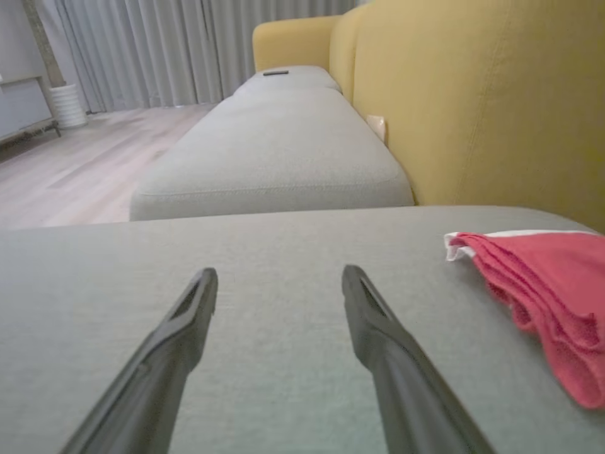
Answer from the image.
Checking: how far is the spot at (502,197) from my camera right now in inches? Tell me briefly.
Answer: Maybe 20.0 inches.
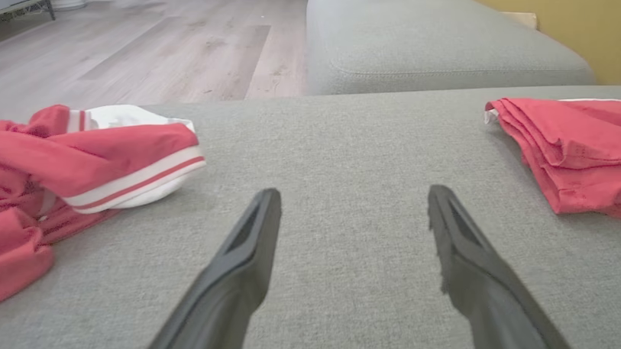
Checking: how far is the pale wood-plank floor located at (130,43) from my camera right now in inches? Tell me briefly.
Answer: Maybe 83.3 inches.
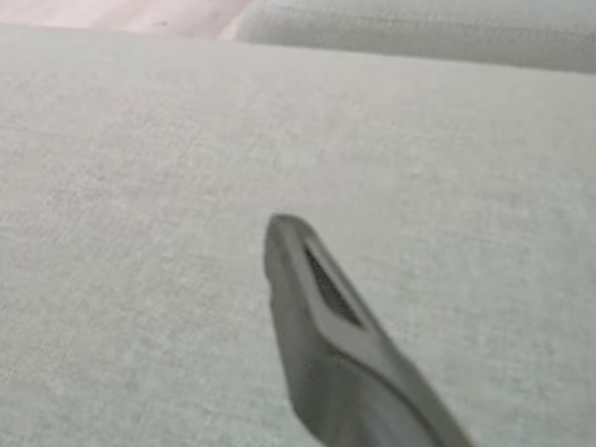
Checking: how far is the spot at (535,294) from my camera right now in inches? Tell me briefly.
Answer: Maybe 9.8 inches.
